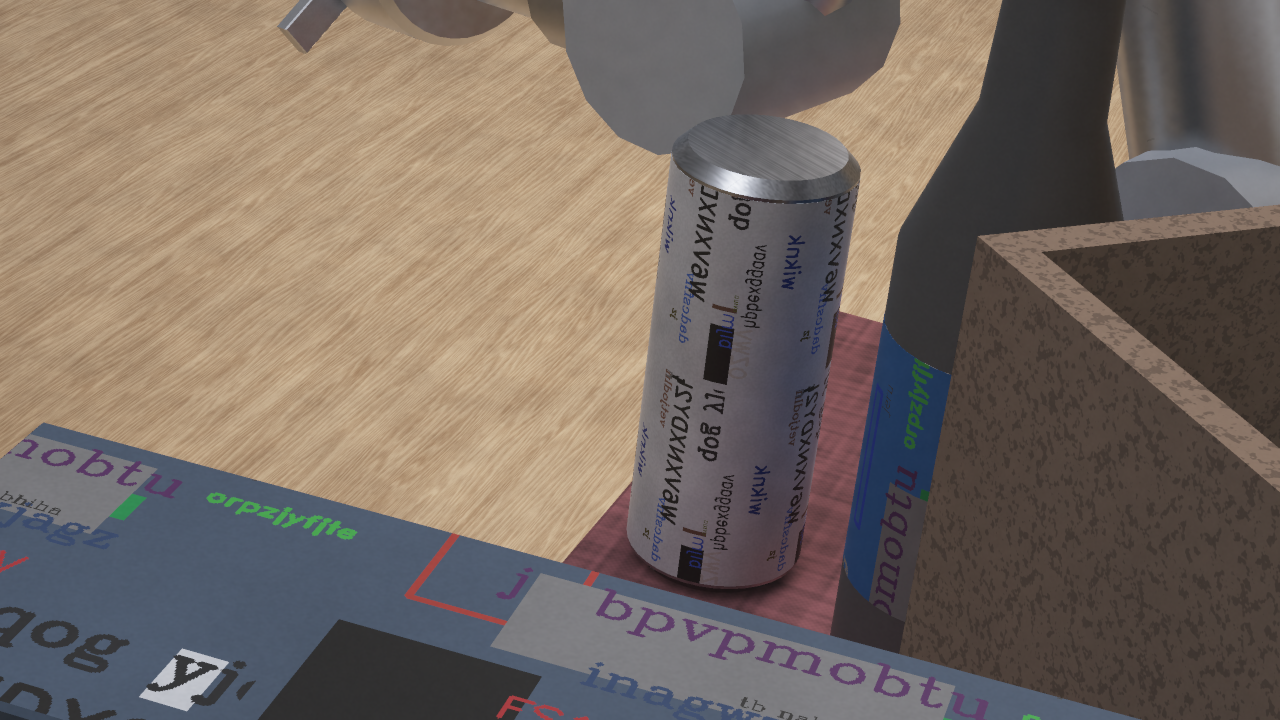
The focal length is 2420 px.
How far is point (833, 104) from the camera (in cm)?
268.7
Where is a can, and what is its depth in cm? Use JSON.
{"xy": [740, 349], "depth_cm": 67.4}
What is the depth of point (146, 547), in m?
0.314
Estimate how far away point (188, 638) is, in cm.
29.8
